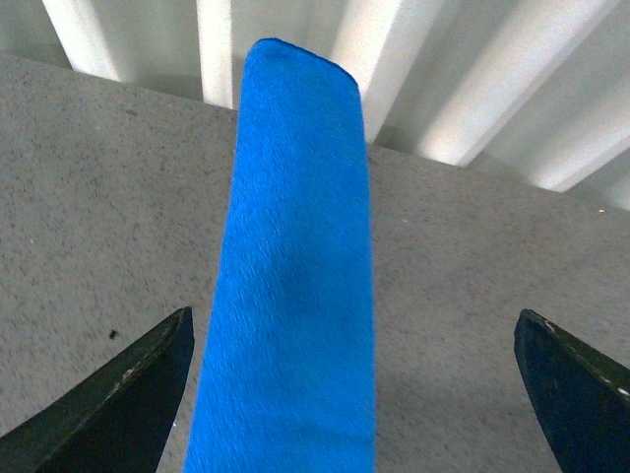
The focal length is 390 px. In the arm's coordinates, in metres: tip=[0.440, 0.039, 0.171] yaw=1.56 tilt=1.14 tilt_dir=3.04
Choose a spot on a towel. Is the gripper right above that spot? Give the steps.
Towel: at (285, 396)
Going straight down, the gripper lands at: (286, 414)
Offset right in the image ≈ -0.001 m
Offset up in the image ≈ 0.008 m
Image right, in the arm's axes = (cos(yaw), sin(yaw)) = (cos(1.56), sin(1.56)) = (0.011, 1.000)
Image up, in the arm's axes = (-sin(yaw), cos(yaw)) = (-1.000, 0.011)
Move = offset right × image right + offset up × image up = -0.001 × (0.011, 1.000) + 0.008 × (-1.000, 0.011) = (-0.008, -0.001) m
Goal = tip + move = (0.440, 0.039) + (-0.008, -0.001) = (0.432, 0.038) m
Length of the move = √((-0.008)² + (-0.001)²) = 0.008 m
Lined up (within 0.02 m)? 0.008 < 0.02, so yes
